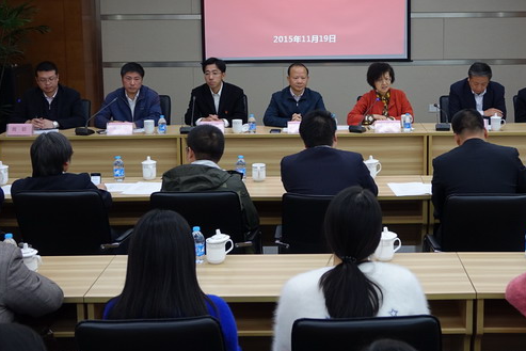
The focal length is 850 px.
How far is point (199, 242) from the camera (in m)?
3.431
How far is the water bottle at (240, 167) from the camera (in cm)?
524.5
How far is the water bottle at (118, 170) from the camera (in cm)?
498.0
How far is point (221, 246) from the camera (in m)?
3.629
